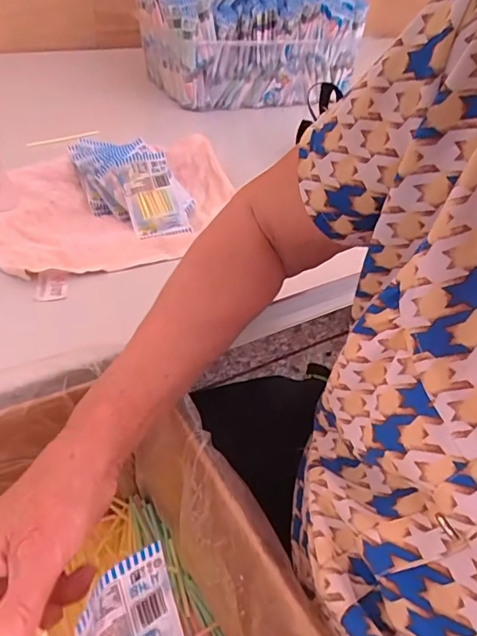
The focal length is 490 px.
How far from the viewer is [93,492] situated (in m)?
0.282

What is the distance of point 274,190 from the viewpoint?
0.357m

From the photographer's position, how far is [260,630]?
0.953 ft

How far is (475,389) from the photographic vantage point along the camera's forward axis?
0.224 metres

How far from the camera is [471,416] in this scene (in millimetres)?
224

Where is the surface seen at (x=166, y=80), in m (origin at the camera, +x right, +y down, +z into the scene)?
(-0.148, -0.490, 1.017)

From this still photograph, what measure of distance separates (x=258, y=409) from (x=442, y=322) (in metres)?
0.342

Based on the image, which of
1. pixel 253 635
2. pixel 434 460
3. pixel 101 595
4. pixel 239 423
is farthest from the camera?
pixel 239 423

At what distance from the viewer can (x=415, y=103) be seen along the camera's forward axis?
0.805ft

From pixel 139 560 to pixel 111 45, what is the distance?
1552mm

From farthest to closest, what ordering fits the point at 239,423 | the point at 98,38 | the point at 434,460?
the point at 98,38, the point at 239,423, the point at 434,460

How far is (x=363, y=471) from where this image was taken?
30.8 centimetres

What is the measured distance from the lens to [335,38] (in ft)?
3.127

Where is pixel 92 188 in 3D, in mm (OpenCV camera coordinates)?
(-178, -159, 608)

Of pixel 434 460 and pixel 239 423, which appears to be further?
pixel 239 423

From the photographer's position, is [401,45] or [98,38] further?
[98,38]

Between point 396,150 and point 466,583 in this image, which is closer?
point 466,583

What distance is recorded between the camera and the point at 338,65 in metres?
1.010

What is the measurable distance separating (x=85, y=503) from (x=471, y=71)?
290 millimetres

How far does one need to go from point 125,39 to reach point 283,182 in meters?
1.377

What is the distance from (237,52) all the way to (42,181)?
50.9 centimetres

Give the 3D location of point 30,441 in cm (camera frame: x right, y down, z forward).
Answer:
(-15.6, 9.3, 37.8)

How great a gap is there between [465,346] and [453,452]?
0.161ft
